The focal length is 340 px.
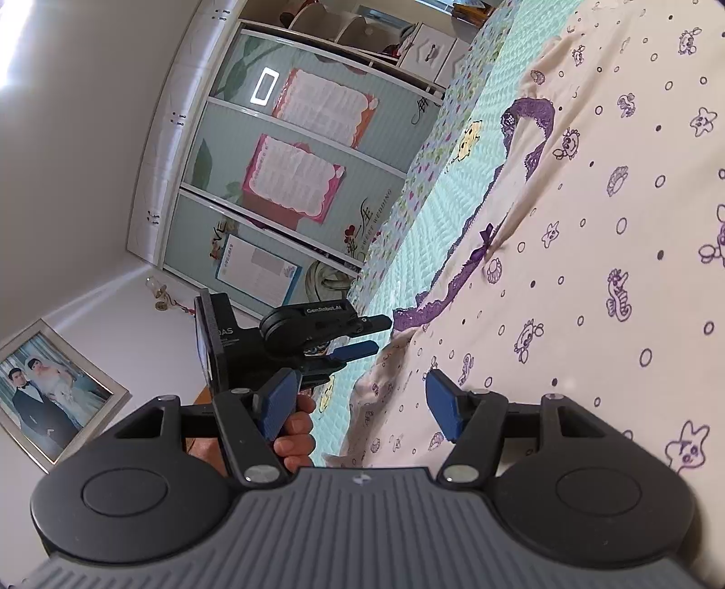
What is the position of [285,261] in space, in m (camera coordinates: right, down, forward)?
(-0.564, -0.249, 2.333)

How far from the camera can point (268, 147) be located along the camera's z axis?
6.599 ft

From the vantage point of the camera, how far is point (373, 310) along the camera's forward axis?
619 millimetres

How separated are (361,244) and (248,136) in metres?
1.08

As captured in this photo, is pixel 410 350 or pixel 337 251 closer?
pixel 410 350

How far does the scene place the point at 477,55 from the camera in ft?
2.55

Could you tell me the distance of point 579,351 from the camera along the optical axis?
0.277ft

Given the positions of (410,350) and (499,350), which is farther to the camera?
(410,350)

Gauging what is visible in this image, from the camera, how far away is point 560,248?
0.383 ft

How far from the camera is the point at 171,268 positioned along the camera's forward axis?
246.5 centimetres

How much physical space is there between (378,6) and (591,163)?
470.2 centimetres

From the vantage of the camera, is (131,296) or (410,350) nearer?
(410,350)

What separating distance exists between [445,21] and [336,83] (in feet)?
8.83

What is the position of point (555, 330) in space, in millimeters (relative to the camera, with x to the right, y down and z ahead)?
(65, 11, 101)

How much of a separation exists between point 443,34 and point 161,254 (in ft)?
8.63

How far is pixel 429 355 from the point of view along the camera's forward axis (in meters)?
0.21

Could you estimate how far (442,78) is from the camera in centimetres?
170.0

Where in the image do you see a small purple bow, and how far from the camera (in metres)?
[485, 234], 0.199 metres
